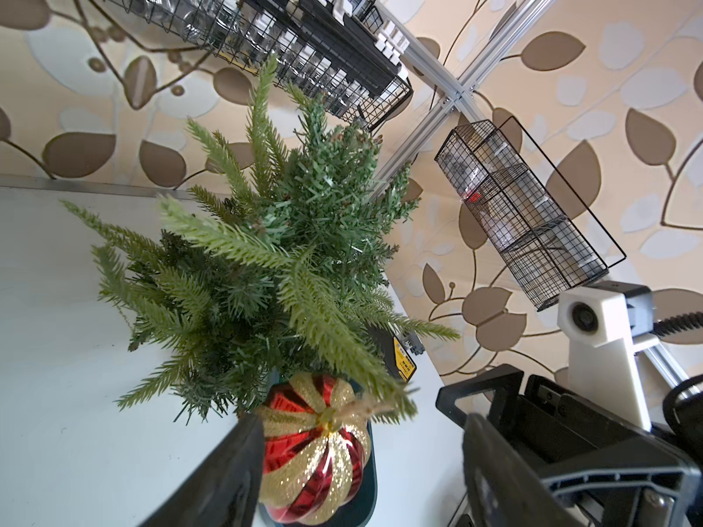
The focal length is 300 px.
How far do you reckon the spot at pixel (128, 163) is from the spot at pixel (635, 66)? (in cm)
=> 89.8 centimeters
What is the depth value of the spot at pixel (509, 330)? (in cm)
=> 69.5 centimeters
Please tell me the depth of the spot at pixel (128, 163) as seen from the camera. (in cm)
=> 49.4 centimeters
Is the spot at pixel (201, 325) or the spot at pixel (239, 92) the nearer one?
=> The spot at pixel (201, 325)
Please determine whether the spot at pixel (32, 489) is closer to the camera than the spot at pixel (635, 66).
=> Yes
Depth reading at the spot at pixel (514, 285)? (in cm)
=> 67.8 centimeters
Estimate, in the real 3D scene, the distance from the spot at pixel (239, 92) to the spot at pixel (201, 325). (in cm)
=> 40.5 centimeters
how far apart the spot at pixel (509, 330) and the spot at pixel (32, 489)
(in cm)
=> 79.6 centimeters
